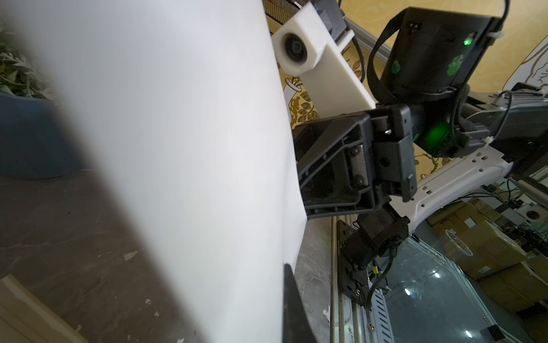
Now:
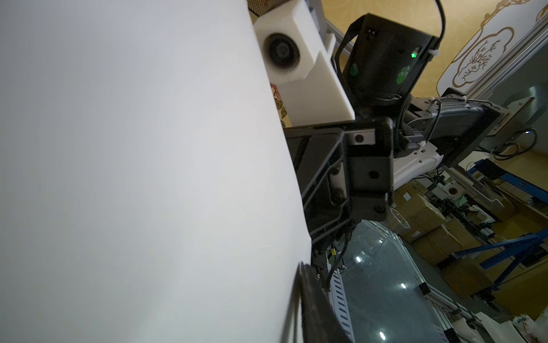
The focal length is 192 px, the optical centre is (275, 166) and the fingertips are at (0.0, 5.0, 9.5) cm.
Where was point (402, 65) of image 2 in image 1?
[453, 54]
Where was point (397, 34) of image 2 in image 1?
[445, 23]
